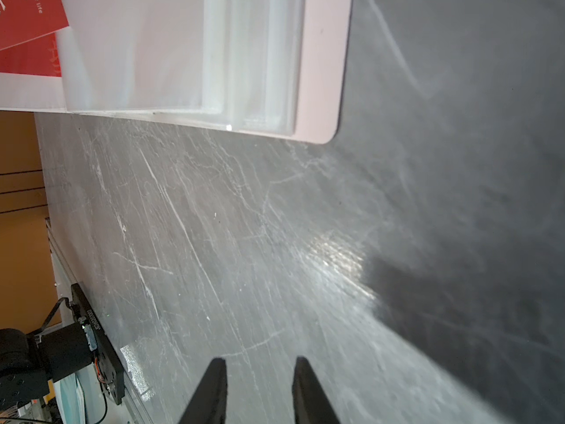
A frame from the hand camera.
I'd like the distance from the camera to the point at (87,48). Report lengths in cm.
Estimated at 18.9 centimetres.
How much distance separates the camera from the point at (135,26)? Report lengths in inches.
Its depth is about 6.0 inches.
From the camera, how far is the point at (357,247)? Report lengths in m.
0.110 metres, roughly.
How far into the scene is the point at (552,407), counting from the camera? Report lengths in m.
0.082 metres.
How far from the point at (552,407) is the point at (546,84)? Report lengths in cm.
They're about 7.4 centimetres apart.
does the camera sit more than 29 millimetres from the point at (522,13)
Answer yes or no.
yes
